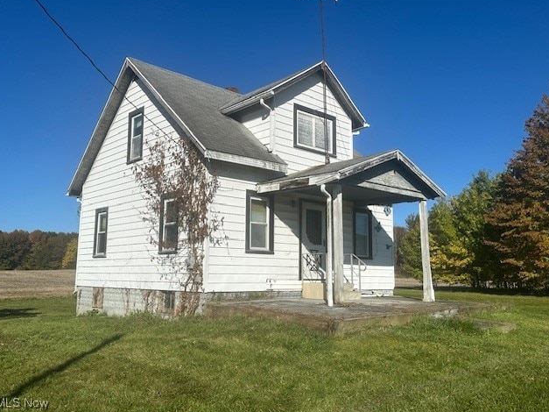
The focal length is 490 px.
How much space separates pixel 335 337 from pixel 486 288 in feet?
88.4

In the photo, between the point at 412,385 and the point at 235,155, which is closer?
the point at 412,385

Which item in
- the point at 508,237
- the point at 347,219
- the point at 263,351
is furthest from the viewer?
the point at 508,237

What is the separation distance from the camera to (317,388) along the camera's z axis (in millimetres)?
5282

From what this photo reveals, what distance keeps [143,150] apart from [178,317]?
5261 mm

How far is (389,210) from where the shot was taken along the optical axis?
16.0 meters

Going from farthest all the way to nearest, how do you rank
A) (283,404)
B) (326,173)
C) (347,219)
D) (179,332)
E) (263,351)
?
(347,219)
(326,173)
(179,332)
(263,351)
(283,404)

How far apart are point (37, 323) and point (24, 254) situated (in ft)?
237

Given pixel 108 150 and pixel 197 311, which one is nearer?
pixel 197 311

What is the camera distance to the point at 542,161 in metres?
26.5

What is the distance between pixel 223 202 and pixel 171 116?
3006 mm

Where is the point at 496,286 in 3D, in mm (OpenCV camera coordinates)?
(14674, 5305, 32748)

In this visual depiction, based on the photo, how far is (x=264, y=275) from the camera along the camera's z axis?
1226 centimetres

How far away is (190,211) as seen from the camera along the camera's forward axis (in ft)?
38.5

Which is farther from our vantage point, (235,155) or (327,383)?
(235,155)

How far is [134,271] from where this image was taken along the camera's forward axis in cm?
1365

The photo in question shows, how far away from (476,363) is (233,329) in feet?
12.7

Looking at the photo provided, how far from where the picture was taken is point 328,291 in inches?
395

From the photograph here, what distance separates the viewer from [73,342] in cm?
836

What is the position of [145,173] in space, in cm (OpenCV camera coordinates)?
(-356, -91, 1364)

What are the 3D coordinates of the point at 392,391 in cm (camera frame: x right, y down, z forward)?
(124, 194, 519)

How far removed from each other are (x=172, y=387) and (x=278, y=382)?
116 cm

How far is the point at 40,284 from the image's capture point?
36973mm
